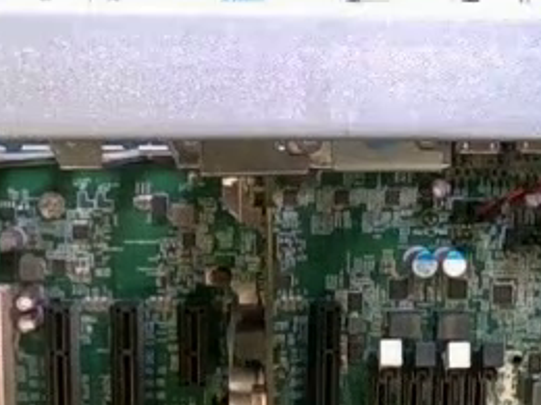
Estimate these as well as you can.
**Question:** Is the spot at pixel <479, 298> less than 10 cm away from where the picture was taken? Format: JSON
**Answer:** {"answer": false}

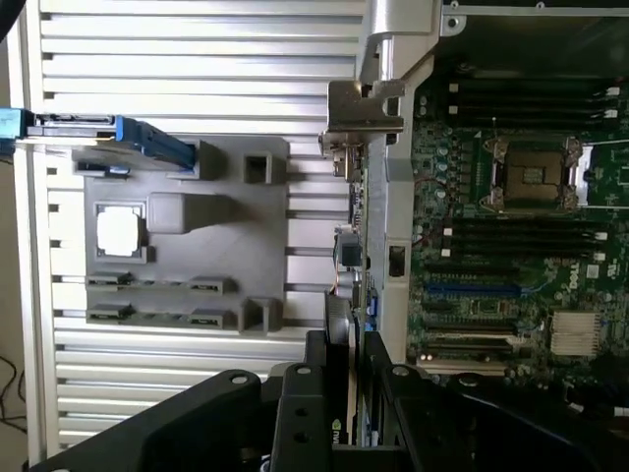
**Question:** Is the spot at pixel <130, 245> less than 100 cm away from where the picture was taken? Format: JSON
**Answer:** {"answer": true}

